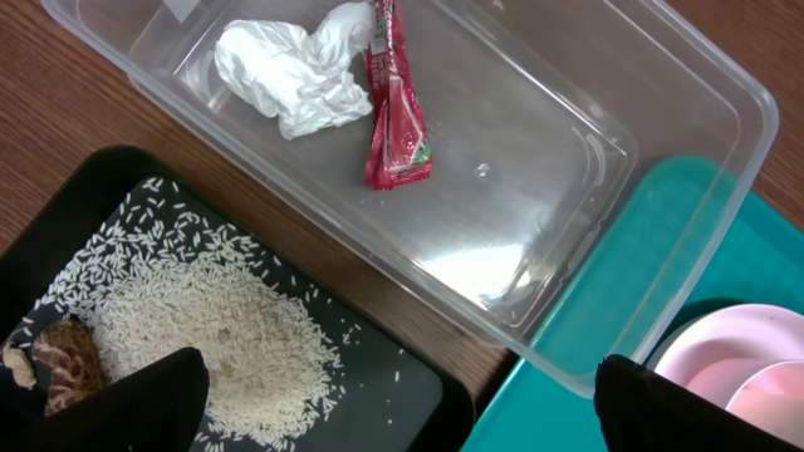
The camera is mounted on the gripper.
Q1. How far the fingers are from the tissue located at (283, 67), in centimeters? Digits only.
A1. 18.5

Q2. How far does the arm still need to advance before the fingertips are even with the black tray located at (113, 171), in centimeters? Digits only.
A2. 15.7

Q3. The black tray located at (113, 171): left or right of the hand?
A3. left

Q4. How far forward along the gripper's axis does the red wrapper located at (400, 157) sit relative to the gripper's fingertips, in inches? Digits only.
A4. 7.1

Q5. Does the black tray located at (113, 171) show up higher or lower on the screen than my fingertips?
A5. higher

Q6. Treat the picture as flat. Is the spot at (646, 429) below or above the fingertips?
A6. below

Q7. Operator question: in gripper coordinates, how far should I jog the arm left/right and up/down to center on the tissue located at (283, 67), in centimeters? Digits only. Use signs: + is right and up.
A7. -6.5, 5.3

